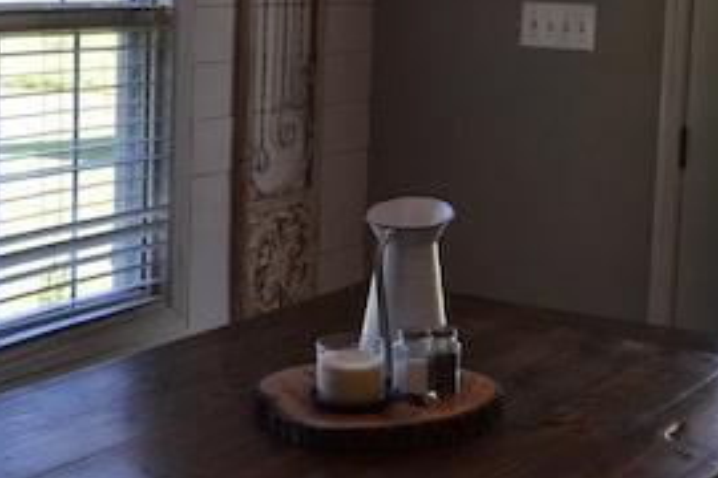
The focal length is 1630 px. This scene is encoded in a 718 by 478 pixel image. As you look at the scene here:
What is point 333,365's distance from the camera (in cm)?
251

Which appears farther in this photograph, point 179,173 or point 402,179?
point 402,179

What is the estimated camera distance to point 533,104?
4615 millimetres

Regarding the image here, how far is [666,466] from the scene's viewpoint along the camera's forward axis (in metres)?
2.41

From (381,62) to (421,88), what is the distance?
154mm

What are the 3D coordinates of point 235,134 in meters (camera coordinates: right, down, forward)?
(-0.32, -0.27, 4.20)

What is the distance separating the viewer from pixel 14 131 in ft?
11.5

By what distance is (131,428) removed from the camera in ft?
8.23

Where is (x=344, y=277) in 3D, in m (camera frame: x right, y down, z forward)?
(-0.04, 0.11, 4.87)

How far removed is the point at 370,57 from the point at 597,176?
781 millimetres

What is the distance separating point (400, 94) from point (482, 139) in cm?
30

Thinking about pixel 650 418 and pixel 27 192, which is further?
pixel 27 192

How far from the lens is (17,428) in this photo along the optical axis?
97.8 inches

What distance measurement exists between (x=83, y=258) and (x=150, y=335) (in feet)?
1.04

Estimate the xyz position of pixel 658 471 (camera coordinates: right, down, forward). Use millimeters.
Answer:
(427, 332, 2390)

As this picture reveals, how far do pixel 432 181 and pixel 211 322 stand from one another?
0.91 metres

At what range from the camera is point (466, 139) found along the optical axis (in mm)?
4730

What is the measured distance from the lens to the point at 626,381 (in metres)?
2.87

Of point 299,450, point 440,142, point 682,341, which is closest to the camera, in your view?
point 299,450

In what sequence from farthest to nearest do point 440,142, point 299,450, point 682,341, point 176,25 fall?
point 440,142 > point 176,25 > point 682,341 > point 299,450

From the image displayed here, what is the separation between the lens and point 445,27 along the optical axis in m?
4.71

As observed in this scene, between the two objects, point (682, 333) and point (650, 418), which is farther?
point (682, 333)

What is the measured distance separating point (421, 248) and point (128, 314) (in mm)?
1444
